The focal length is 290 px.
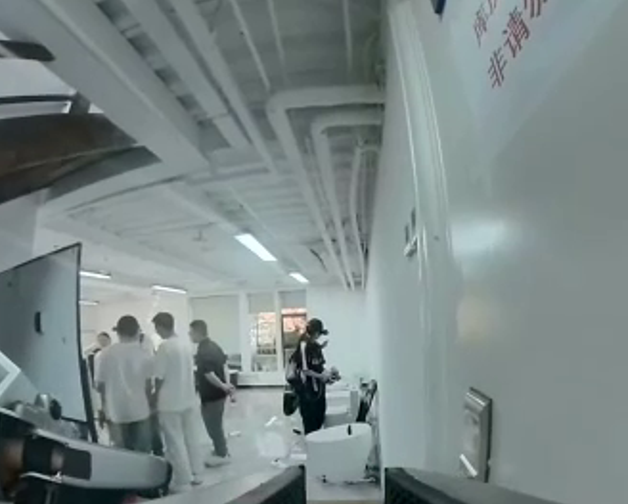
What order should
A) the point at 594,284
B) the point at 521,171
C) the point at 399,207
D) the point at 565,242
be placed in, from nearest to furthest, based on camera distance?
the point at 594,284 < the point at 565,242 < the point at 521,171 < the point at 399,207

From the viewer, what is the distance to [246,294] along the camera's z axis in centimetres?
461.7

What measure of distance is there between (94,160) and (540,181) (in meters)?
2.550

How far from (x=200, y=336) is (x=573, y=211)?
3219 mm

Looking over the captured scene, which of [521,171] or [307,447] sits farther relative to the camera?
[307,447]

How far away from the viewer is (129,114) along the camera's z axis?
4.508ft

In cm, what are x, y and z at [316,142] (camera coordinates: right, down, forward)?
(1.0, -58.9, 157.8)

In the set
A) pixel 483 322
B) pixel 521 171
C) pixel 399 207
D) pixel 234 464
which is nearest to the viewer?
pixel 521 171

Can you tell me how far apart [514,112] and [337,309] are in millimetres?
4325

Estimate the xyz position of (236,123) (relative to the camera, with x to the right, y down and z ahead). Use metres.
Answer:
(-0.406, -0.682, 1.524)

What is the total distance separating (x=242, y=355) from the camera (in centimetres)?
445.6

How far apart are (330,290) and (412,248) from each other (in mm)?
3812

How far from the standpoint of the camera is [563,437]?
0.138 m

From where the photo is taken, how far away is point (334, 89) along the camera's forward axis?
1234 millimetres

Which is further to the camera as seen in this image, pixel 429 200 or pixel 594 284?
pixel 429 200

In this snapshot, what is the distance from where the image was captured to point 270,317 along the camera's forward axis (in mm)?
4502

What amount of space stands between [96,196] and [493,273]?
2717mm

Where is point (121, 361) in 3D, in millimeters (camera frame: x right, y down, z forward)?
(-1670, 843, 2135)

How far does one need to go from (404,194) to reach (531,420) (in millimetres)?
713

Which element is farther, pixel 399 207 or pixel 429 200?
pixel 399 207

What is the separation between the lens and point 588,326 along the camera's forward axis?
136 millimetres

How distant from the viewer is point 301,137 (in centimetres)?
163.7

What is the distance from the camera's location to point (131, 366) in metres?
2.154
